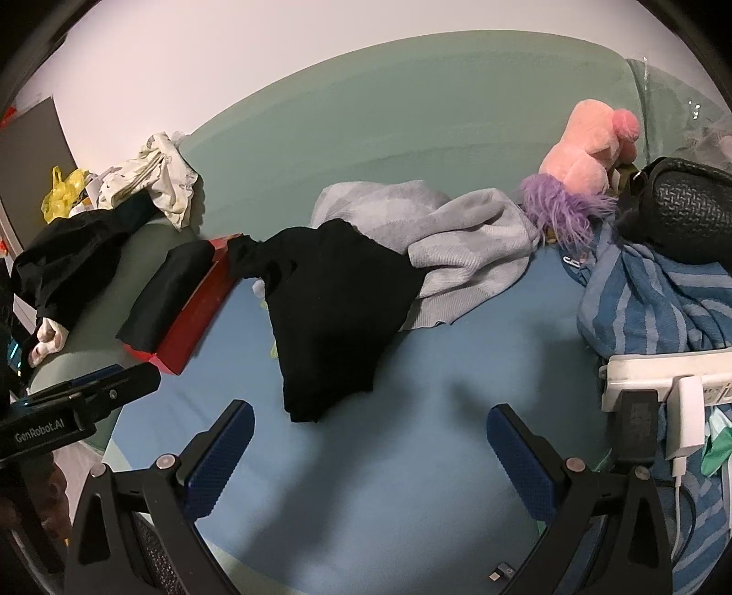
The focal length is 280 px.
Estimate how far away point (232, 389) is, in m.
0.403
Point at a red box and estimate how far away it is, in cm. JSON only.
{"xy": [201, 306], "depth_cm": 50.4}
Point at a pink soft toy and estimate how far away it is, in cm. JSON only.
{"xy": [583, 151], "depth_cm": 26.2}
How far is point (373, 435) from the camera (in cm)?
29.5
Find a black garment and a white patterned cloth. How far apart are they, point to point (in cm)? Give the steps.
Black garment: at (339, 294), depth ≈ 36.7 cm
White patterned cloth: at (476, 242), depth ≈ 34.0 cm
Gap across the image ≈ 19.0 cm
Depth gap = 36.7 − 34.0 = 2.7 cm
Total distance = √(gap across the image² + depth gap²) = √(19.0² + 2.7²) = 19.2 cm
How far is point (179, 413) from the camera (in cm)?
39.8
